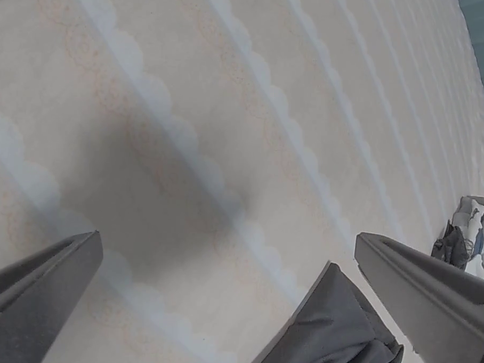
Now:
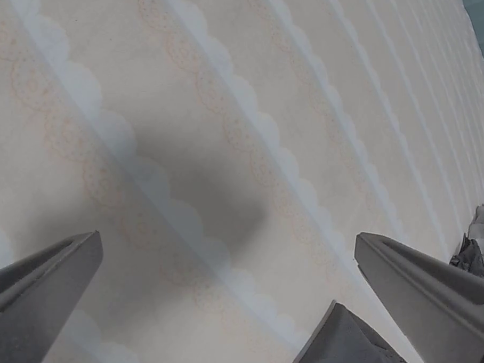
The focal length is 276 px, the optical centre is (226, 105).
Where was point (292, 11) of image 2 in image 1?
[301, 0]
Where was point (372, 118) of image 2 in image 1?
[367, 101]
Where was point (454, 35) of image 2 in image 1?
[448, 33]
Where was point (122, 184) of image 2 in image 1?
[159, 138]
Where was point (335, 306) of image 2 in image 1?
[330, 265]
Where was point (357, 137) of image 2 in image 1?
[354, 116]
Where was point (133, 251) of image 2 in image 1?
[165, 198]
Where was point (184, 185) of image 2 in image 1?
[209, 143]
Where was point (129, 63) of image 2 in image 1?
[167, 35]
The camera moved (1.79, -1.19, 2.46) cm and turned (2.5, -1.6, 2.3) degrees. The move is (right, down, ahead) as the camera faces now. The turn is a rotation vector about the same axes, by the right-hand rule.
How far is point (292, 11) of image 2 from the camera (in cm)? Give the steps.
In image 1: (301, 0)
Lens distortion: too large to triangulate
Estimated depth ≈ 21.3 cm
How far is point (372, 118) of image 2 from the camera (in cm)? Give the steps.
In image 1: (367, 101)
Lens distortion: too large to triangulate
Estimated depth ≈ 25.2 cm
